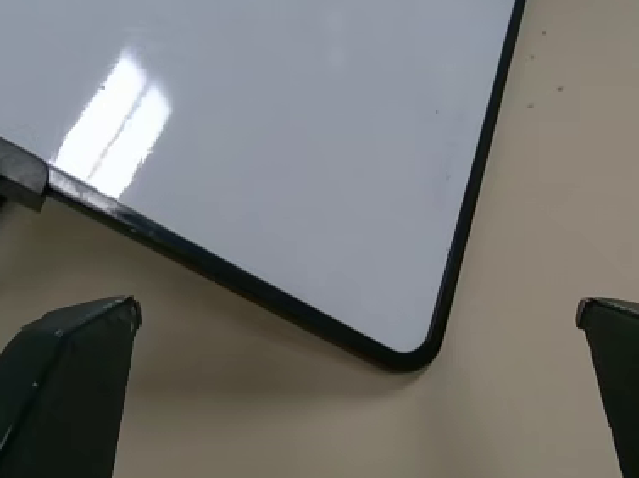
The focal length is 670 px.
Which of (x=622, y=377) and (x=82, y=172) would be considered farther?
(x=82, y=172)

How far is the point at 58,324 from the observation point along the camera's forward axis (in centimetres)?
8.1

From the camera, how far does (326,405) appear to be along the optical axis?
158 mm

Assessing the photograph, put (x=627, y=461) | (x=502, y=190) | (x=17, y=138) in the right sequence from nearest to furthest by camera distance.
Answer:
(x=627, y=461), (x=17, y=138), (x=502, y=190)

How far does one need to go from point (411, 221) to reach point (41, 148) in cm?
8.6

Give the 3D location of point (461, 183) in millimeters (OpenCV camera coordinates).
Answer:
(38, -15, 179)

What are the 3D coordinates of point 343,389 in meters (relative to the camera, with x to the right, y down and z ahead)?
(0.006, 0.036, 0.161)

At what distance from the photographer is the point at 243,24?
0.549 feet

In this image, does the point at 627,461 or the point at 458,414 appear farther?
the point at 458,414

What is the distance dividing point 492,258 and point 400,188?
33 mm

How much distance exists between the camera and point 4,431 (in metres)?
0.061

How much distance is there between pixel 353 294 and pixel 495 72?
3.63 inches

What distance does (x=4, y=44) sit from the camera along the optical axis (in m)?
0.141

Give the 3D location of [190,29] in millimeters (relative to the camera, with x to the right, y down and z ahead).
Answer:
(-30, -50, 160)

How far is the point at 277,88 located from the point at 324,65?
0.017 meters

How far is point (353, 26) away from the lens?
18.4cm

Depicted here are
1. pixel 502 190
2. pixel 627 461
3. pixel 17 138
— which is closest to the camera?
pixel 627 461

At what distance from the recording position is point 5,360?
0.072m

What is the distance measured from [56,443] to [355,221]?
102mm

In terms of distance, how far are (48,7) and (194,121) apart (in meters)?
0.040

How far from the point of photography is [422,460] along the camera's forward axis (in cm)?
14.7

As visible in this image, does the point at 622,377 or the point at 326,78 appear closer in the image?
the point at 622,377

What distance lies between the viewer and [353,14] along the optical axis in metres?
0.186
